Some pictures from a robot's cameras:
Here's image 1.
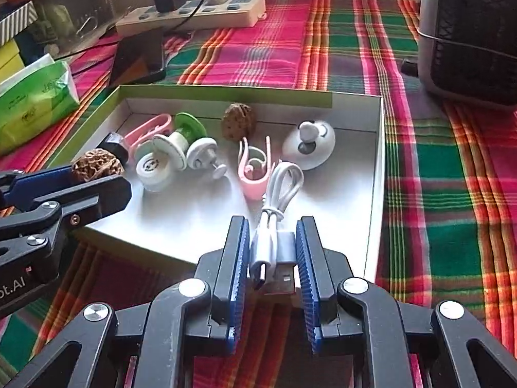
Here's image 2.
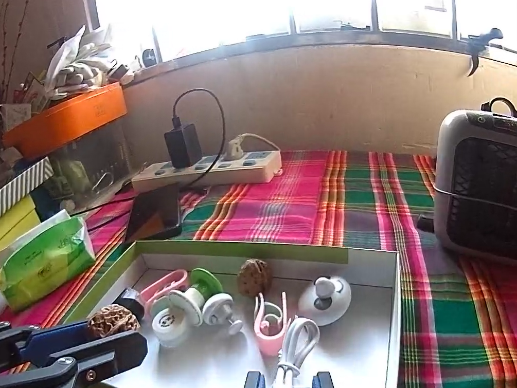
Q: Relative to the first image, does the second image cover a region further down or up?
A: up
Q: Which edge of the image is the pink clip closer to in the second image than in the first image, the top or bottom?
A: bottom
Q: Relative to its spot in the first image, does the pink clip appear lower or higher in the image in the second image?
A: lower
